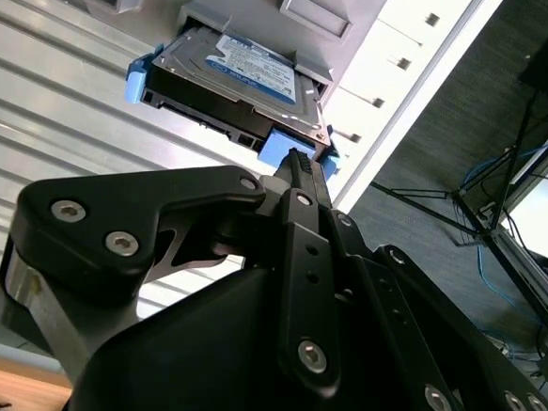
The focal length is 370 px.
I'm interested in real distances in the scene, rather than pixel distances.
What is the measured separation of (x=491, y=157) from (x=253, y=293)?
1.419 meters

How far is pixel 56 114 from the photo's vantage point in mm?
354

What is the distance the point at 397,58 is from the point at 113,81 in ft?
0.838

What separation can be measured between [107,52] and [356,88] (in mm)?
224

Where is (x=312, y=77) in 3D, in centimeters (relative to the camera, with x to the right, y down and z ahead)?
(3.0, -10.1, 29.1)

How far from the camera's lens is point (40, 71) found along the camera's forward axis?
1.087ft

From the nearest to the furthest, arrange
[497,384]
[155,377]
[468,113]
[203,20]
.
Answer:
[155,377], [497,384], [203,20], [468,113]

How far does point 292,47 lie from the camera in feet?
1.017

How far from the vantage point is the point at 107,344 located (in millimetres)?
62

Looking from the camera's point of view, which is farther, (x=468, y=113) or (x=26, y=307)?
(x=468, y=113)

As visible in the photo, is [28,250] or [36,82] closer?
[28,250]

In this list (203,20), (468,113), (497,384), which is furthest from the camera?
(468,113)

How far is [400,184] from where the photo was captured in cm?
133.4

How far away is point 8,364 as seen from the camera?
822 mm

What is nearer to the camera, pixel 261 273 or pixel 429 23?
pixel 261 273

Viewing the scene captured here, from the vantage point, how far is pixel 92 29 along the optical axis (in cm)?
31.2

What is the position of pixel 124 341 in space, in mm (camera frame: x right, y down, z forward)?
(-25, 23, 62)

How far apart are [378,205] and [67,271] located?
1.387 m

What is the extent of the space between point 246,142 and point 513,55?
121.0 cm

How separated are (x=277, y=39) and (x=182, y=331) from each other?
0.288 m

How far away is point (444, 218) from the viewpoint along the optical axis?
1097 mm

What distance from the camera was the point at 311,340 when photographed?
70 mm

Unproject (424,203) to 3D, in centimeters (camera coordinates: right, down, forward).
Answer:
(53.3, -0.7, 131.8)
